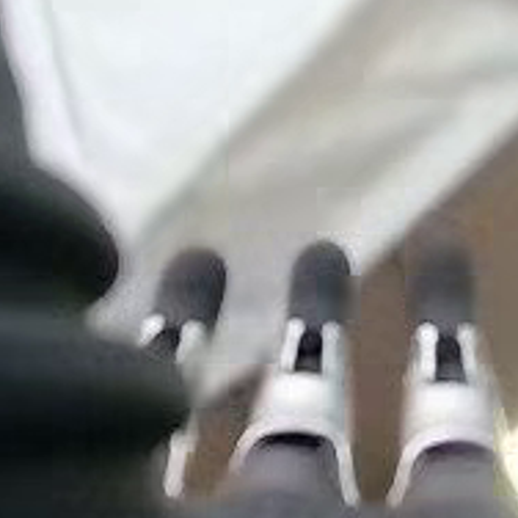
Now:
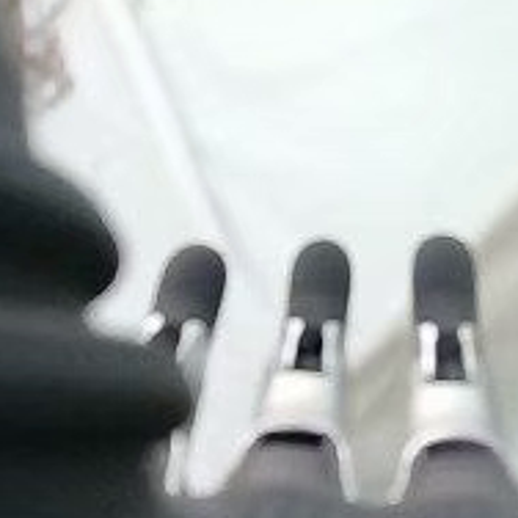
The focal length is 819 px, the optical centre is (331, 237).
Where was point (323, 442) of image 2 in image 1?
on the gripper
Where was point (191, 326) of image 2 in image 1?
on the gripper
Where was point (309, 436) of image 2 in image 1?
on the gripper
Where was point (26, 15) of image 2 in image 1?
out of view
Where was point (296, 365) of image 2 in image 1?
on the gripper
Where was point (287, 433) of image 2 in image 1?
on the gripper
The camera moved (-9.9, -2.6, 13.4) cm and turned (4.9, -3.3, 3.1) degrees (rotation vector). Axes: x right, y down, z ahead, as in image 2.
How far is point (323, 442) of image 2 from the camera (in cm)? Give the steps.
In image 1: it moves with the camera, so can't triangulate
Depth ~ 14.2 cm
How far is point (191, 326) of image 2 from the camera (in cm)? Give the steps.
In image 1: it moves with the camera, so can't triangulate
Depth ~ 14.2 cm
